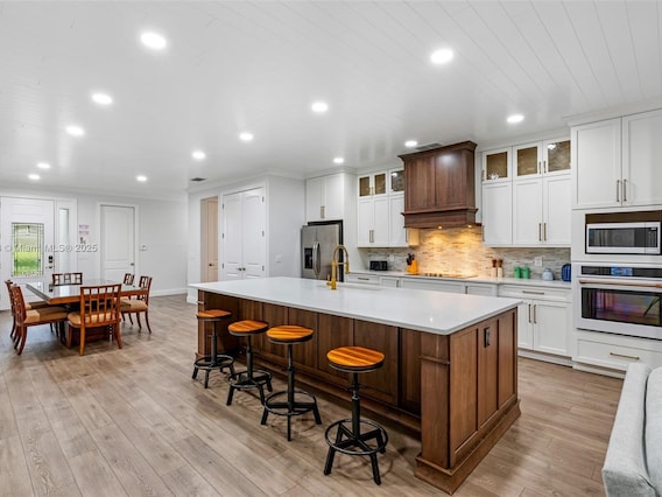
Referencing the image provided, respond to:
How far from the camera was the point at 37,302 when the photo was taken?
5129 mm

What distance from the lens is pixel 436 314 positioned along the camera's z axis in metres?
2.22

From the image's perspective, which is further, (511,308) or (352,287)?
(352,287)

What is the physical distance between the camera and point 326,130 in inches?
163

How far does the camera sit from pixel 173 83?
2908 millimetres

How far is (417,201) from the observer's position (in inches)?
202

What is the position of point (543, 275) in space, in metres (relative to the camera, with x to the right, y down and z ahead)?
(2.56, 0.33, 4.47)

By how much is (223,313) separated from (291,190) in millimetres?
3419

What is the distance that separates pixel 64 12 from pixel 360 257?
16.3 feet

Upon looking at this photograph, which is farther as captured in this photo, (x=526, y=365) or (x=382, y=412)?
(x=526, y=365)

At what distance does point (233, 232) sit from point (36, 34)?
4.89 meters

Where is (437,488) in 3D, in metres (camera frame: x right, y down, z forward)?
(0.57, 1.29, 1.98)

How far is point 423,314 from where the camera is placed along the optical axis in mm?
2219

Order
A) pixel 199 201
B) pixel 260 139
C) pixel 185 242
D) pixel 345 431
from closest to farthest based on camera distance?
pixel 345 431 < pixel 260 139 < pixel 199 201 < pixel 185 242

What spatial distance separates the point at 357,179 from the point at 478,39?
12.7 feet

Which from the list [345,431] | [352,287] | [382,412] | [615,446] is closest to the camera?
[615,446]

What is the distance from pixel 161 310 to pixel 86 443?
5052mm

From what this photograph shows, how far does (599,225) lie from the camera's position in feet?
12.2

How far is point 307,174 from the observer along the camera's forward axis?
6.56 meters

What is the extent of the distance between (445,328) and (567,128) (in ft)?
11.4

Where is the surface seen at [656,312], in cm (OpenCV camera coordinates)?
(297, 58, 341)

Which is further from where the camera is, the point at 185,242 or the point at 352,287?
the point at 185,242

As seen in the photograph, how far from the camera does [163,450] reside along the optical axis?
2.30 m
